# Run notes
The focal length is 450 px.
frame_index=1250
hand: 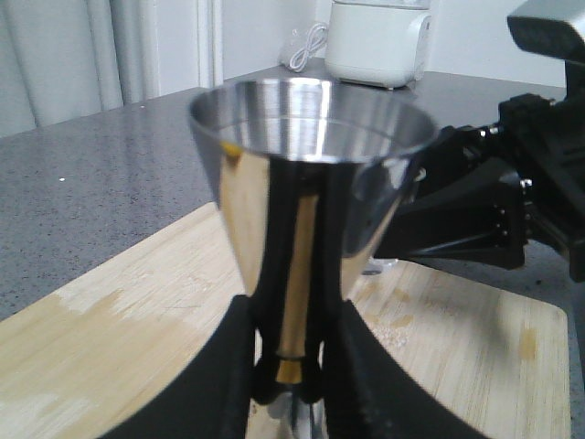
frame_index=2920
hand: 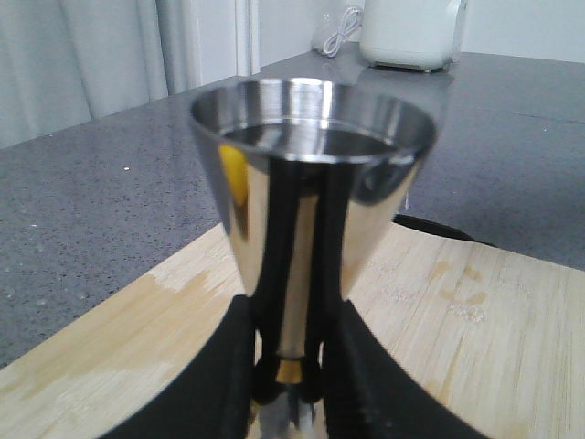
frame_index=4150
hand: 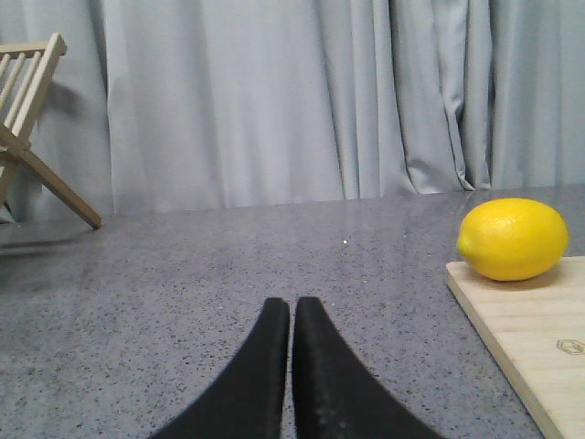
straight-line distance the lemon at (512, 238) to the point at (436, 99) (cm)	39.0
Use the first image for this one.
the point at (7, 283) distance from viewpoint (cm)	30.7
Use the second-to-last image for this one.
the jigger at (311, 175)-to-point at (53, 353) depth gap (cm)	16.7
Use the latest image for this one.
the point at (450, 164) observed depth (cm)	70.6
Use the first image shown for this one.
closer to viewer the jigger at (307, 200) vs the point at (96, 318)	jigger at (307, 200)
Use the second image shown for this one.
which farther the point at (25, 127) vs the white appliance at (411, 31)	white appliance at (411, 31)
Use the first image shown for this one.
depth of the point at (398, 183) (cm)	7.6
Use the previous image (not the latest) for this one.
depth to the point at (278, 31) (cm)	100.9
